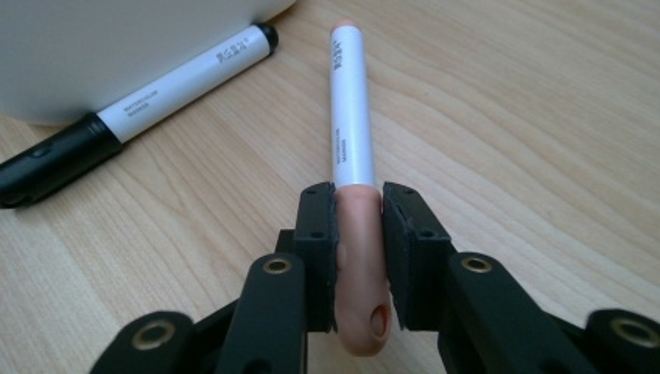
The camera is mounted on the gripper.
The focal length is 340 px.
In this photo, does the surface at <288, 17> lie less than 10 cm from the point the shot was taken from? (yes/no)
=> no
Does the surface at <642, 117> sit beyond the 30 cm mark from the camera? (yes/no)
=> no
Need the closer of the surface at <487, 251> and the surface at <463, 134> to the camera.
=> the surface at <487, 251>
how far away is the surface at <42, 111> from the camera in this shot
Measure in cm.
=> roughly 13 cm
Roughly how far is the surface at <642, 117> from the surface at <288, 17> in the actual scene? Measure in cm.
=> roughly 19 cm
